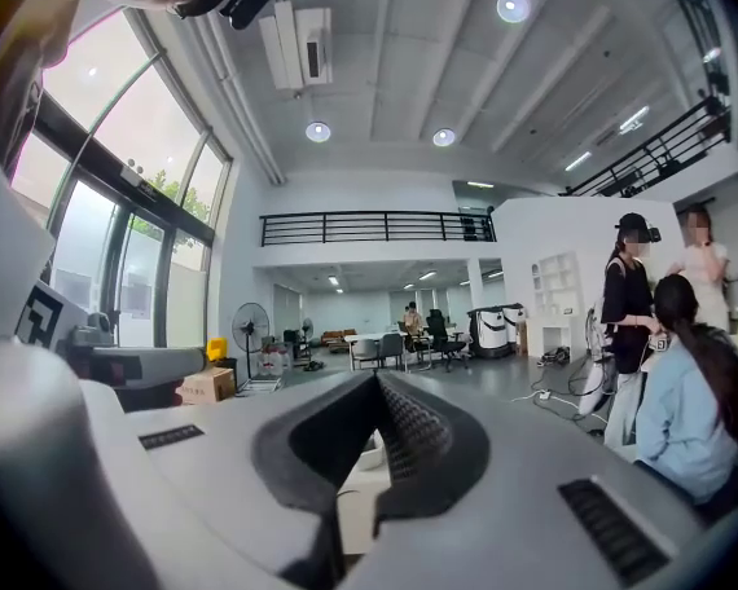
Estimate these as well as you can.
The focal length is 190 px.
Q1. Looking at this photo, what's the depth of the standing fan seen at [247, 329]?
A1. 274.0 centimeters or so.

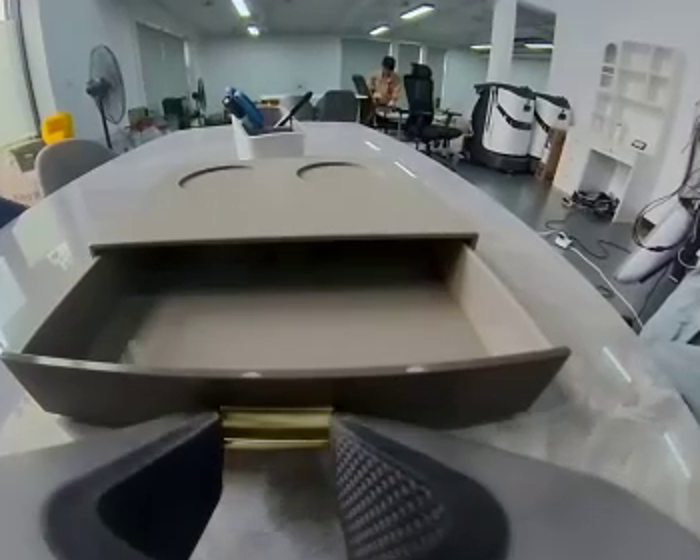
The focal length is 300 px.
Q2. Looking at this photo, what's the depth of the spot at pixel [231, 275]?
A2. 19.6 centimeters or so.

